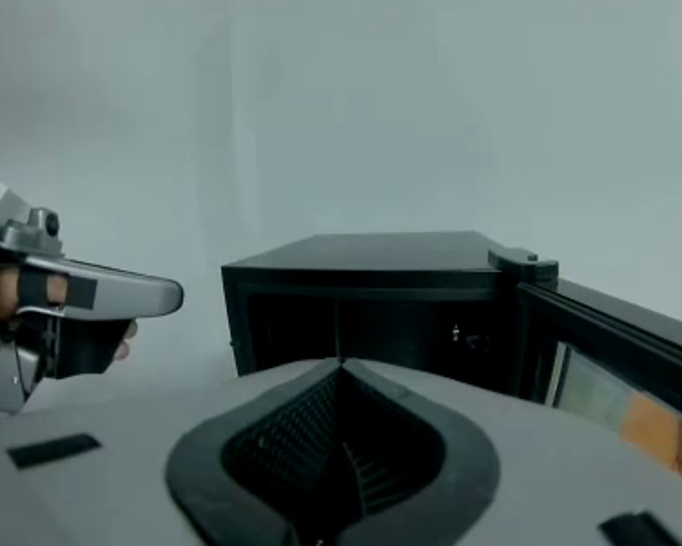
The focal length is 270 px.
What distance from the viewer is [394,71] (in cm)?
50.5

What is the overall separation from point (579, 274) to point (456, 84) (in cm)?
51.7

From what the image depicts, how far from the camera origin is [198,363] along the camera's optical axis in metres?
0.736

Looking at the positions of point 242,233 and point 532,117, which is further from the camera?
point 242,233

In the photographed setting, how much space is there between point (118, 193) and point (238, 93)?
38.9cm

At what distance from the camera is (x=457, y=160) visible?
1.728 ft

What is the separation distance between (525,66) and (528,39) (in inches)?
2.80

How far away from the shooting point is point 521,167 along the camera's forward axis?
489mm

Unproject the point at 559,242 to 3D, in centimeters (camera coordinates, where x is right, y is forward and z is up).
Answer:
(48.4, 50.7, 5.4)

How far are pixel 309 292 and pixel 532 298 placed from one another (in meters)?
0.225

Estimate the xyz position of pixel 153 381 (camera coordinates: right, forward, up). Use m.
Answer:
(-0.466, 0.602, -0.286)

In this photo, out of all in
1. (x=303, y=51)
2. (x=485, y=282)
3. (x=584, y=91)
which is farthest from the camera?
(x=303, y=51)

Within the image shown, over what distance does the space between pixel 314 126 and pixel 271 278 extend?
1.467 ft

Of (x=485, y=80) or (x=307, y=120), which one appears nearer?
(x=485, y=80)

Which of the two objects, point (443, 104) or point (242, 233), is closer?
point (443, 104)

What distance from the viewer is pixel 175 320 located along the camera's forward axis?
0.662 m

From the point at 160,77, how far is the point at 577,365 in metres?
0.931

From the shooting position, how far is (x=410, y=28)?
462 millimetres

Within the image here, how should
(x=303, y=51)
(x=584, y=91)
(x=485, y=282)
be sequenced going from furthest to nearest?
(x=303, y=51) → (x=584, y=91) → (x=485, y=282)

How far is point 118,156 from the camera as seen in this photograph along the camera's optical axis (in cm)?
47.0

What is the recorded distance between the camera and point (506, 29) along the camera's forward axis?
39.9 cm

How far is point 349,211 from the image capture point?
63.1 centimetres

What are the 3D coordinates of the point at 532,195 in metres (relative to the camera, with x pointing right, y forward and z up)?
(0.413, 0.498, 0.156)
